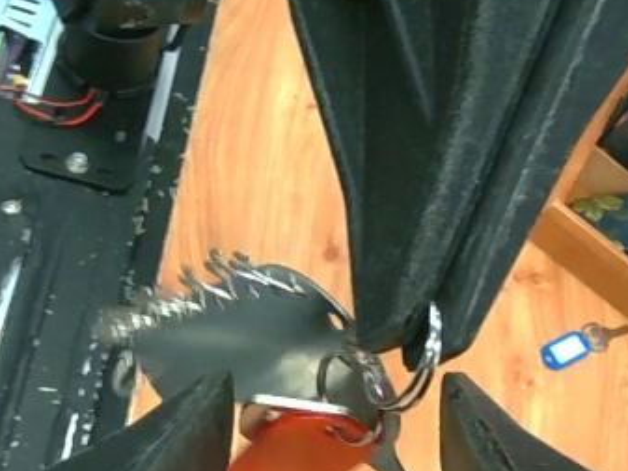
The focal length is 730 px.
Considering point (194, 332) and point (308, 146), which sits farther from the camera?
point (308, 146)

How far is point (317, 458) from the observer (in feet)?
0.415

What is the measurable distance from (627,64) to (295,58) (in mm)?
525

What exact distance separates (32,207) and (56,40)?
14.1 centimetres

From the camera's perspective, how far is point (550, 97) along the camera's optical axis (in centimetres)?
10.4

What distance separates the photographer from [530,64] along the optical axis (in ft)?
0.342

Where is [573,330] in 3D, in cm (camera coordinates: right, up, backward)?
(20.9, -7.6, -56.5)

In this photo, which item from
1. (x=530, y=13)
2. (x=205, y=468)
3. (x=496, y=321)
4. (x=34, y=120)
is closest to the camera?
(x=530, y=13)

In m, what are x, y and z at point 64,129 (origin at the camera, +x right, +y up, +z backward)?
(-0.166, 0.070, -0.503)

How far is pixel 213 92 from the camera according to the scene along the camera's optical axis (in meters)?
0.568

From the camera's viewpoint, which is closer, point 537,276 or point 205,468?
point 205,468

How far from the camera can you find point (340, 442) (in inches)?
4.89

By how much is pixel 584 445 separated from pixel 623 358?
0.305 ft

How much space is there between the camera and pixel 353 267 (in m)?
0.124

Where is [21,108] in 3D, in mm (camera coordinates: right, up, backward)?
(-193, 83, -503)

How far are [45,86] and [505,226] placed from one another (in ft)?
1.532

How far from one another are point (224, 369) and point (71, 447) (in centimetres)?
31.7

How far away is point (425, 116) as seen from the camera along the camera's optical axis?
11.4 centimetres

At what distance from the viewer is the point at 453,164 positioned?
0.105m

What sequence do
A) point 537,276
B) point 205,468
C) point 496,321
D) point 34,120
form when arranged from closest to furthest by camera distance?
1. point 205,468
2. point 34,120
3. point 496,321
4. point 537,276

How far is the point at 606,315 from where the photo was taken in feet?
1.925

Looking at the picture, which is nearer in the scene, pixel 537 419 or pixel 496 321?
pixel 537 419
